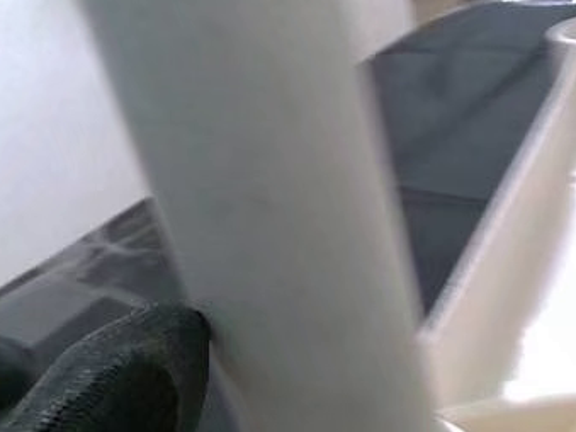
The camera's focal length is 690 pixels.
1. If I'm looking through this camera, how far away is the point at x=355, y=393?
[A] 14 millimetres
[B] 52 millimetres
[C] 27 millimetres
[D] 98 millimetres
D
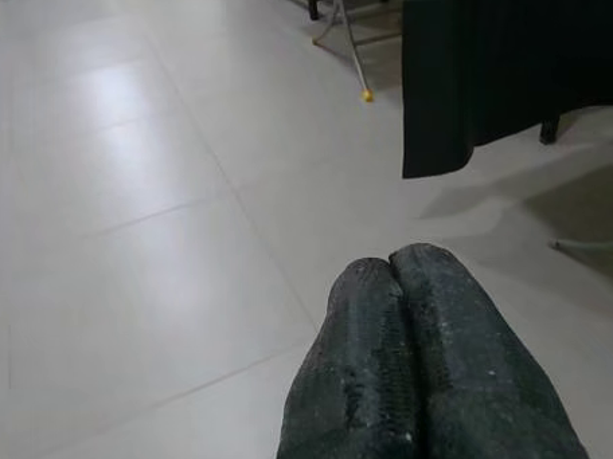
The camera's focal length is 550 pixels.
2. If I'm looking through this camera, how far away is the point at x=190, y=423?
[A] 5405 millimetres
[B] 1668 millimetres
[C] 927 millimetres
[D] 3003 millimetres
C
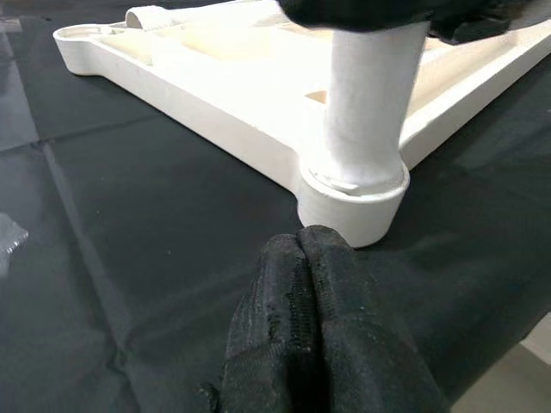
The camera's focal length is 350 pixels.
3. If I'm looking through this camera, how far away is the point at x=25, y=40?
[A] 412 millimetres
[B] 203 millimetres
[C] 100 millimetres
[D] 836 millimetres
A
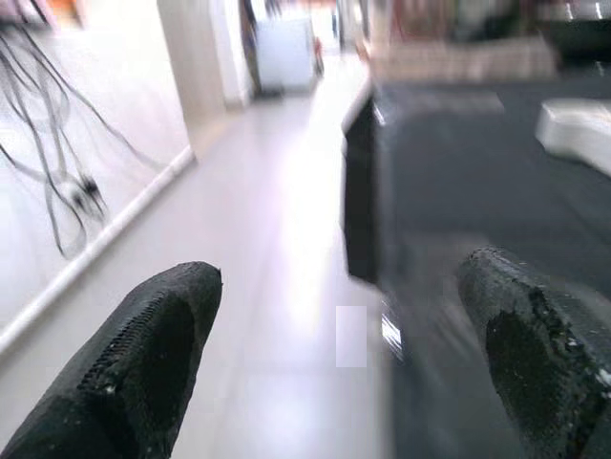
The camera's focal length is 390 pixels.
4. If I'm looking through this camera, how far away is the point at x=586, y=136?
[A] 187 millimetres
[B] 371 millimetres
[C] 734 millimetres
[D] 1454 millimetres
B
